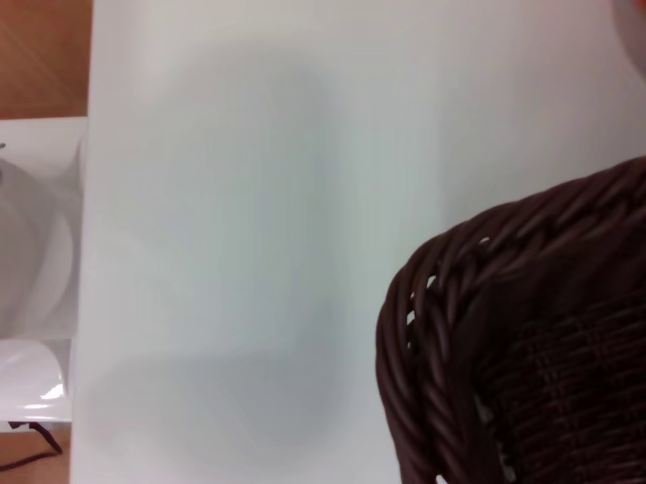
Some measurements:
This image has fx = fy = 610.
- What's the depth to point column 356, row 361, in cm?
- 24.4 centimeters.
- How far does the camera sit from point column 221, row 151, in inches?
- 10.3 inches.
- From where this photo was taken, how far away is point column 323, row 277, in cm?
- 25.0 centimeters.
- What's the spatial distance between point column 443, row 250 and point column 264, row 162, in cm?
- 12.8 centimeters.
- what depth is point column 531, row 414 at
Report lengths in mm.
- 225 millimeters.
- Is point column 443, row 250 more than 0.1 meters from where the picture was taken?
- Yes.
